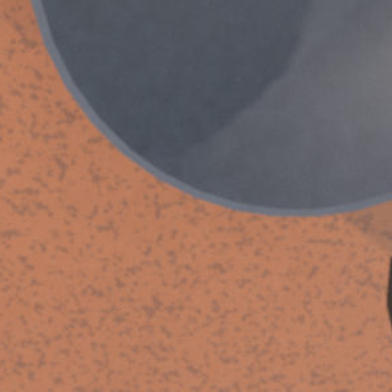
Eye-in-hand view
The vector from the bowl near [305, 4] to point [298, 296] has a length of 13.1 cm.
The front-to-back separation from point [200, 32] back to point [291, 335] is 7.1 cm.
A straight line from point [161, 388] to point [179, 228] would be 9.0 cm long.
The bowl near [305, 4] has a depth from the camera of 26.4 cm.
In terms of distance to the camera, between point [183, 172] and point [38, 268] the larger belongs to point [38, 268].
